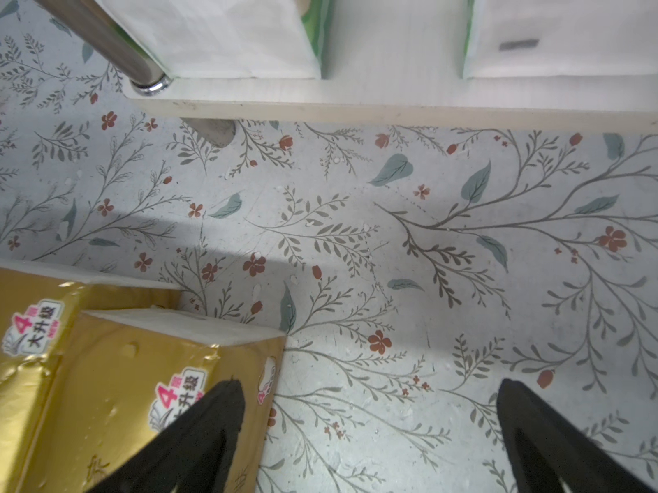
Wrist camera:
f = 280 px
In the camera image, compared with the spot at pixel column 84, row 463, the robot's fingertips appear higher.
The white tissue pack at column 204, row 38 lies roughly 16.6 centimeters from the fingertips.
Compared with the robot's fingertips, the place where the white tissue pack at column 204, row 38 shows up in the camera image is higher.
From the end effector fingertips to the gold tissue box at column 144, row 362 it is 11.1 centimeters.
